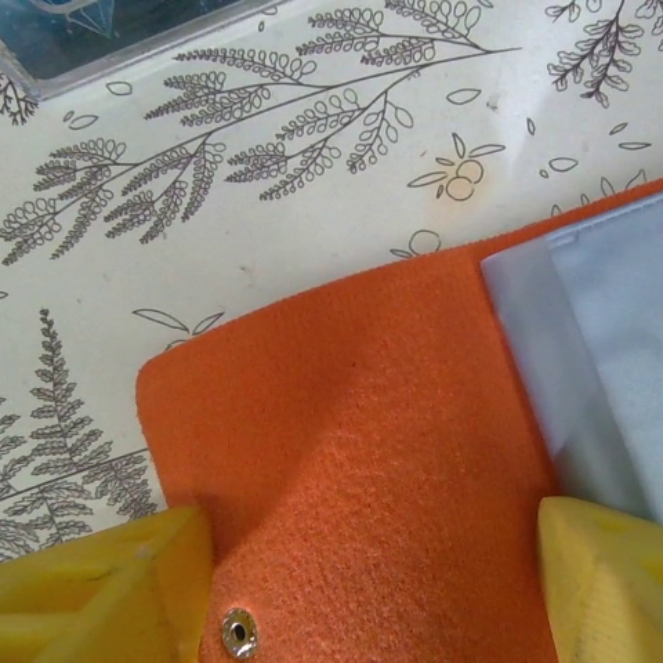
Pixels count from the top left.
From the lens, the small metal snap seen at <238, 627> is about 0.092m away.
In the plane normal to the approach direction, the tool must move to align with the small metal snap seen at <238, 627> by 0.023m to the left and 0.014m down.
